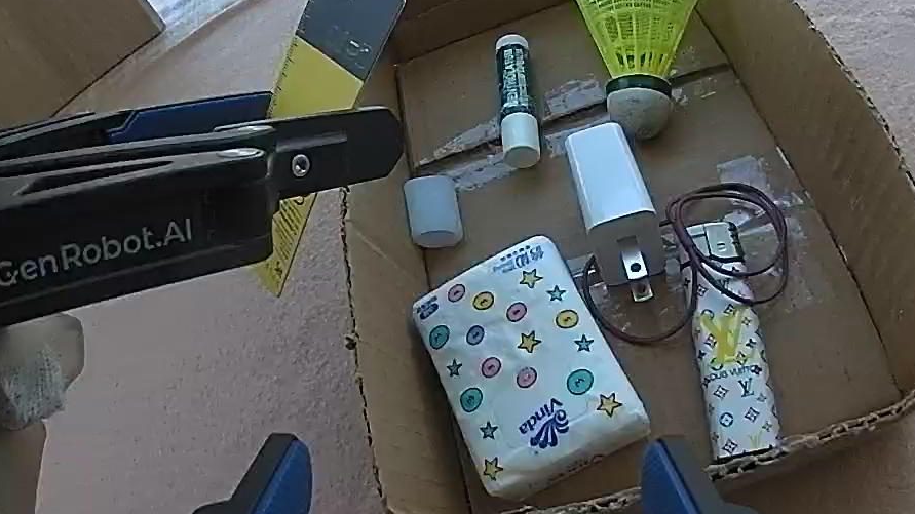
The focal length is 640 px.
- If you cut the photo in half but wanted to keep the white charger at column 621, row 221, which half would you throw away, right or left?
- Left.
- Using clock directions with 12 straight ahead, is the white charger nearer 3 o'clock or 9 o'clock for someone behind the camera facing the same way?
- 3 o'clock.
